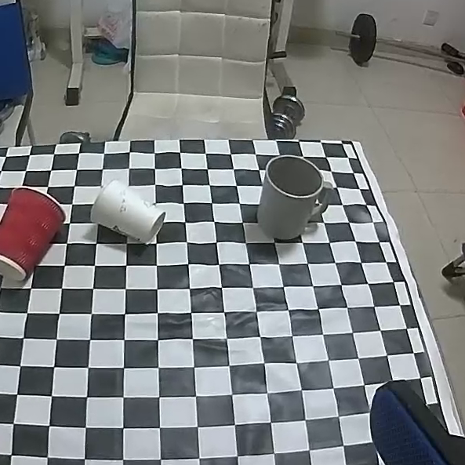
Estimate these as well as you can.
Q: Can you tell me which is farther away, the checkered table at 158,380 or the white paper cup at 128,213?
A: The white paper cup
Q: Figure out the length of the grey mug at 291,196. Measure in centimeters.
A: 12.7 centimetres
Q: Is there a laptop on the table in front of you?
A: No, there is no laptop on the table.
Q: From this photo, how wide is the grey mug at 291,196? Measure in centimeters.
A: 8.4 centimetres
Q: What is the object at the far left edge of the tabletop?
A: It is a red cup lying on its side.
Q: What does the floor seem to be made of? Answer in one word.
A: Tile
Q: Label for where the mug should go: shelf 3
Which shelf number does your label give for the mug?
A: The label gives shelf 3 for the mug.
